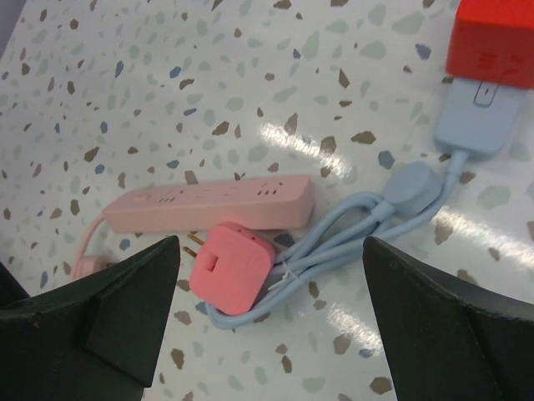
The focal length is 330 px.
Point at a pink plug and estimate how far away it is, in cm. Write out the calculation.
Location: (234, 263)
Endpoints: (212, 304), (250, 231)
Apparent span = sqrt((250 - 212)^2 + (304 - 231)^2) = 82 px
True span: about 6.6 cm
Distance = focal length * true span / apparent span = 330 * 6.6 / 82 = 26.6 cm
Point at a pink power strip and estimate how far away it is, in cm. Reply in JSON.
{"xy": [279, 202], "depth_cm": 24.3}
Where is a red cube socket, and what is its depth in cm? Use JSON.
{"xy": [492, 39], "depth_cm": 17.7}
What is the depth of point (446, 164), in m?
0.244
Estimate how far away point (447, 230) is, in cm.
23.9
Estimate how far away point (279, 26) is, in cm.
31.5
